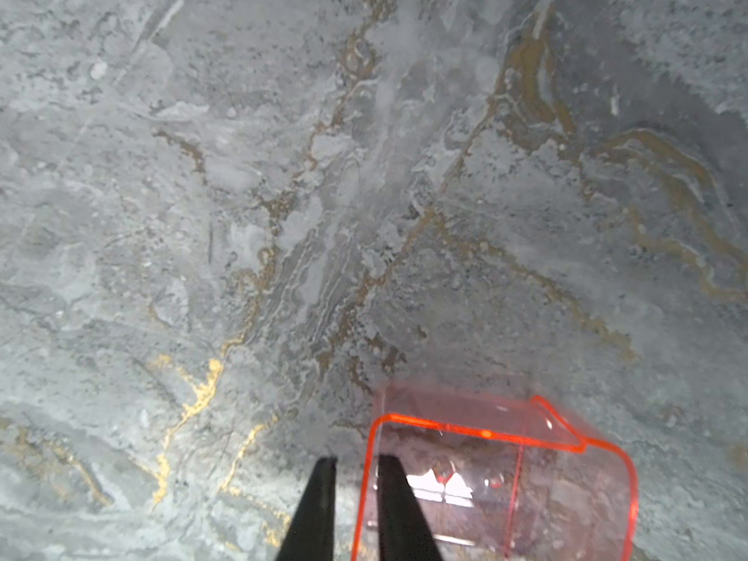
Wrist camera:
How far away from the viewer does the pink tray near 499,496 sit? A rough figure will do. The pink tray near 499,496 lies at roughly 12cm from the camera.
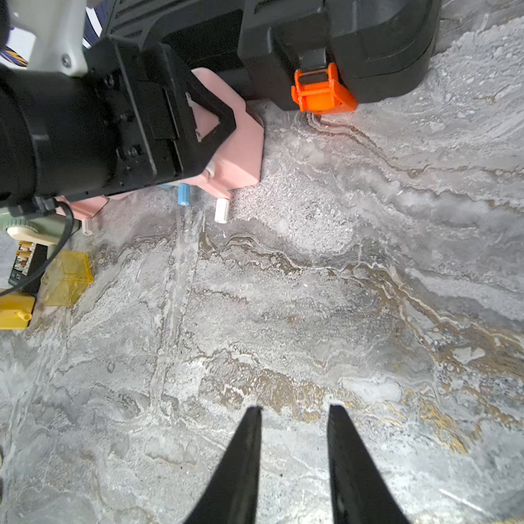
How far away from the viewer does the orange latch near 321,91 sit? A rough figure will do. The orange latch near 321,91 lies at roughly 21cm from the camera.
